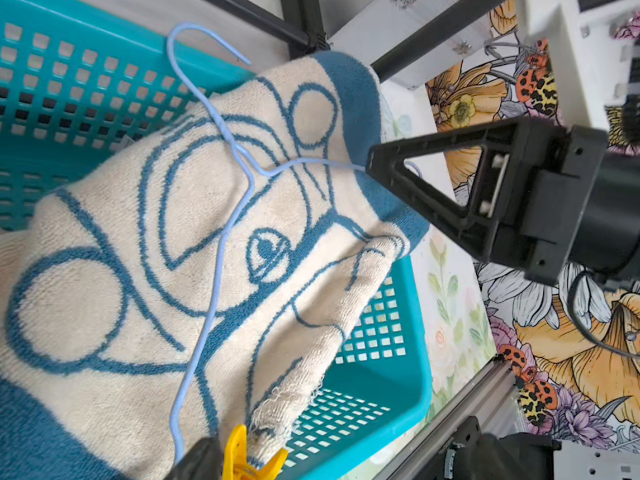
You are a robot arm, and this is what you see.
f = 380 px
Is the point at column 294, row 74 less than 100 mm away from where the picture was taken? no
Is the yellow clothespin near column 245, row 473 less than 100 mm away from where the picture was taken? no
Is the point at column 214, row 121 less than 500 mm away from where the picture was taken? yes
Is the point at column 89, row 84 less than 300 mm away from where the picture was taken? yes
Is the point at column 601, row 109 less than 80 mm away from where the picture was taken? no
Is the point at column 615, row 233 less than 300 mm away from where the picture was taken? yes
